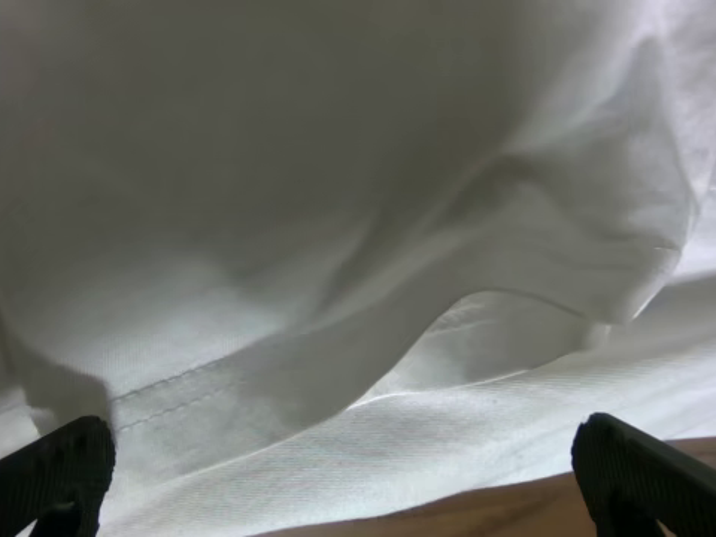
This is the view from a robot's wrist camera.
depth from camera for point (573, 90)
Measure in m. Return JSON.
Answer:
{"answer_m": 0.126}
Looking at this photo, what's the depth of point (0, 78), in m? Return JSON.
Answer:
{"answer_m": 0.076}
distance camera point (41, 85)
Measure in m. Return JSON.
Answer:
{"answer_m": 0.078}
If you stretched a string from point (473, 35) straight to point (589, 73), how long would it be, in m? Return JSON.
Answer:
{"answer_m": 0.037}
